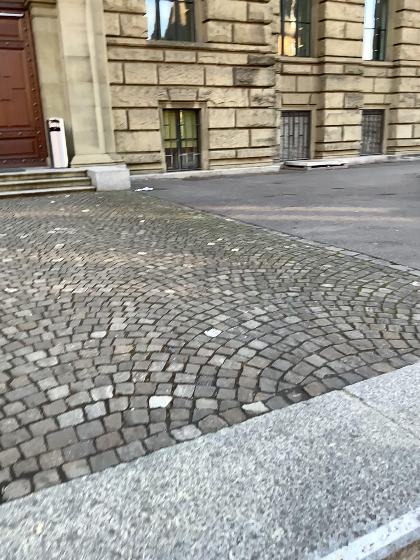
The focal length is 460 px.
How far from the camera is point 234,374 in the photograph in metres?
2.17

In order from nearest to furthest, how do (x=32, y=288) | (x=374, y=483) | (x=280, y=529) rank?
(x=280, y=529) → (x=374, y=483) → (x=32, y=288)

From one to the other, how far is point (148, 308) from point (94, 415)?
1.15m

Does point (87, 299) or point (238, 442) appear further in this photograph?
point (87, 299)

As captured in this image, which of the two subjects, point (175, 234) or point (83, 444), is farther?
point (175, 234)

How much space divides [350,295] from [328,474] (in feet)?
5.78

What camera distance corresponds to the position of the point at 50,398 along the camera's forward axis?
2.01 metres

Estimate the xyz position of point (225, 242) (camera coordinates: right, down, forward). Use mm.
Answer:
(160, -306, 4562)

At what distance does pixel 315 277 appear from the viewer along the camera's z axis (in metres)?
3.48

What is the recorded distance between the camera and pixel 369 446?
163 cm

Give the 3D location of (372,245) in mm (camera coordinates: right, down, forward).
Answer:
(1519, -269, 4324)

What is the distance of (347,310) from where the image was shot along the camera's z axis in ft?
9.35

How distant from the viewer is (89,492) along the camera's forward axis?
4.83 ft

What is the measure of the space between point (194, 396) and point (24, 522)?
83cm

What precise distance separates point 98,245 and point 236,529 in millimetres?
3597

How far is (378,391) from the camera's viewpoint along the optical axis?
1.97m

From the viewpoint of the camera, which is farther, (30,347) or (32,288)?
(32,288)

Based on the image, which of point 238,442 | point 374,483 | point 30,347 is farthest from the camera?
point 30,347

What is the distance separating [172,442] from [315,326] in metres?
1.25

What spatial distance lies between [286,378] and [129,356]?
796mm

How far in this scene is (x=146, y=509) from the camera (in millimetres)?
1396

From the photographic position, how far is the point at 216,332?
2.61m

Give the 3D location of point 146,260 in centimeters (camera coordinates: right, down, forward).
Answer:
(-54, -12, 403)
